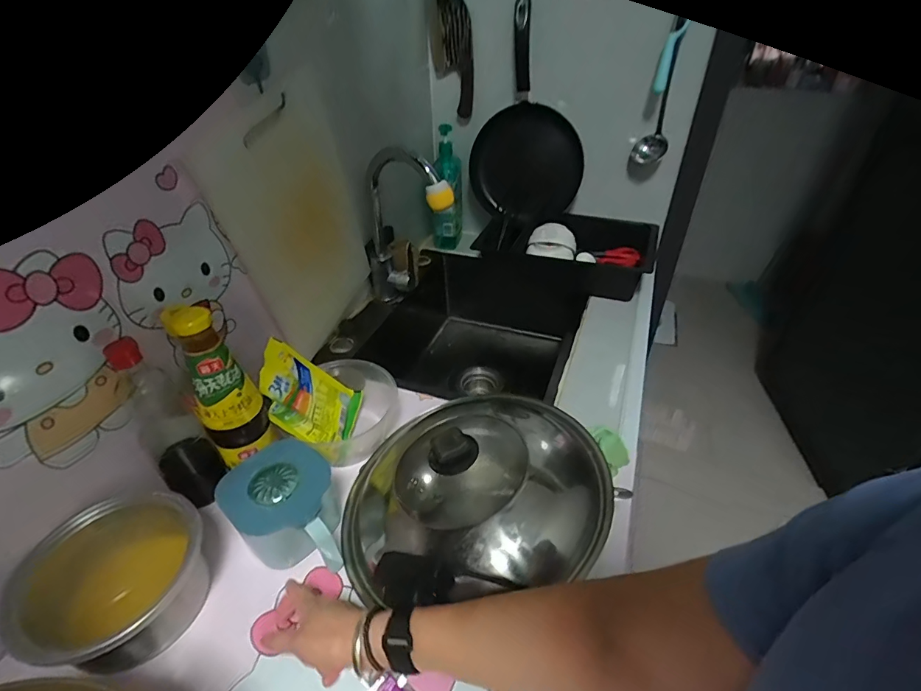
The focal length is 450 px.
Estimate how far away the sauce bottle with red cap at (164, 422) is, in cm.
51.9
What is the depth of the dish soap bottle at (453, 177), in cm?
105.2
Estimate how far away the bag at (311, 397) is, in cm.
62.7
